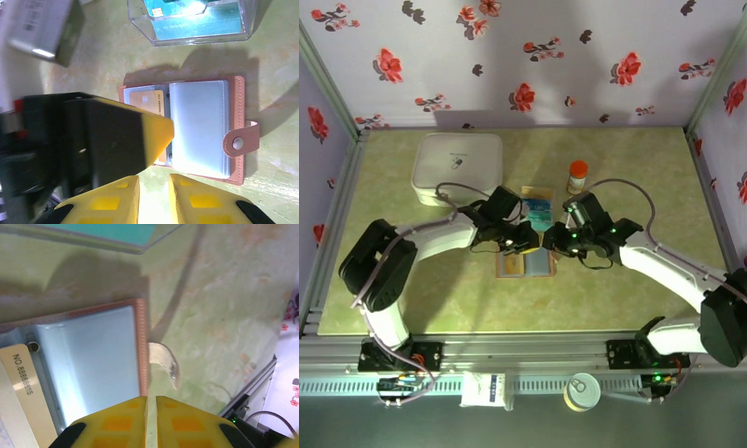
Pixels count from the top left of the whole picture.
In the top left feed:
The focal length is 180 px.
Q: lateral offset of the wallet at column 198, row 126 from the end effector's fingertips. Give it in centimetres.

right by 4.6

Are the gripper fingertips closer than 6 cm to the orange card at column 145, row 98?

No.

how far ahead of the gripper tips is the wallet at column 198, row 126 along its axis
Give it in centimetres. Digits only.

9.0

